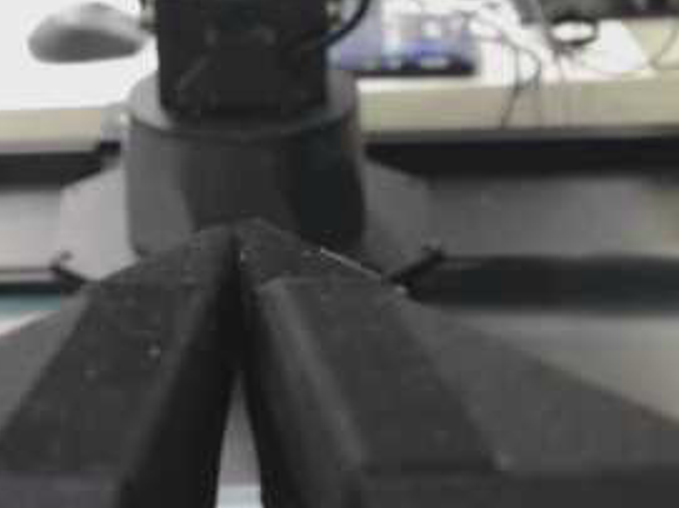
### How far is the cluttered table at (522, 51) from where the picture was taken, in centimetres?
I'd estimate 116.0 cm.

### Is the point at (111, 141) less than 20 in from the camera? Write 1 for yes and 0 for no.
0

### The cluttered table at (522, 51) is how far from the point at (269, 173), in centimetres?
It comes to 47.2 cm.

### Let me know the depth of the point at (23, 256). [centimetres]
About 82.8 cm.

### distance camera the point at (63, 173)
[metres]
Depth: 0.910 m.

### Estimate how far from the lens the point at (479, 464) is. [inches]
The depth is 3.5 in.

